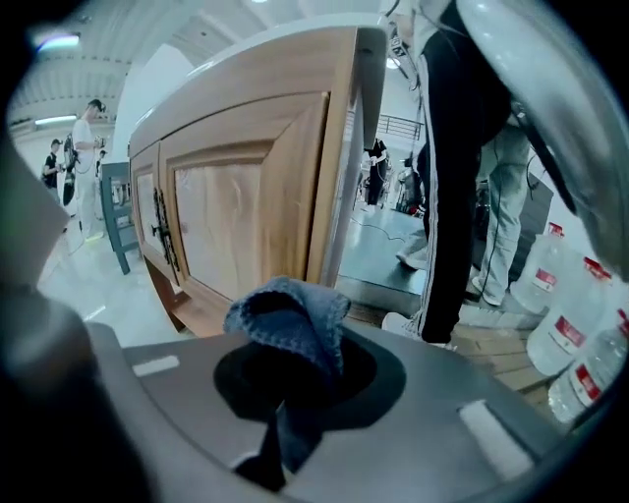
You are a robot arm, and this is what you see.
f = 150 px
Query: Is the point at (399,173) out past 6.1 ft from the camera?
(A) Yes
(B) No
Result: A
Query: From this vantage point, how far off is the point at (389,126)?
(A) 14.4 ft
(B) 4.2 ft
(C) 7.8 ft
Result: A
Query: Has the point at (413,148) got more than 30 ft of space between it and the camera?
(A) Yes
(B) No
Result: B
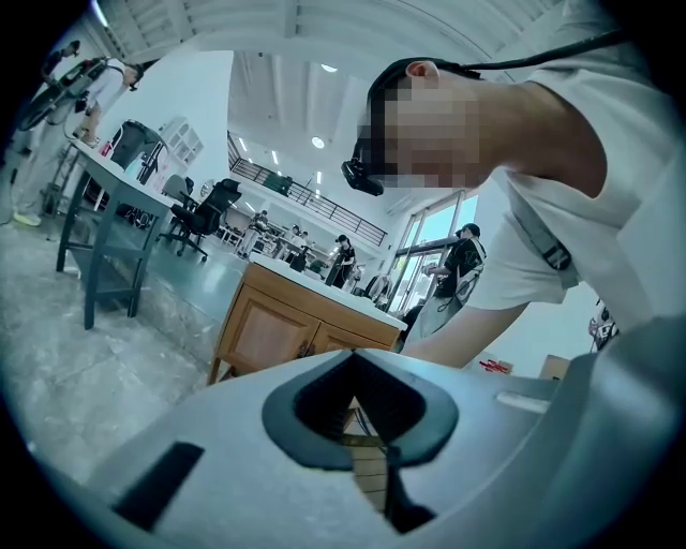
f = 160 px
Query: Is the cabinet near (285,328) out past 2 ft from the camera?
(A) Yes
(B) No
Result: B
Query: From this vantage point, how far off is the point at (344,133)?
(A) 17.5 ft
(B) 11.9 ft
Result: A
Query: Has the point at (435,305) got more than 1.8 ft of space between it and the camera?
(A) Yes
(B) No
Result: A
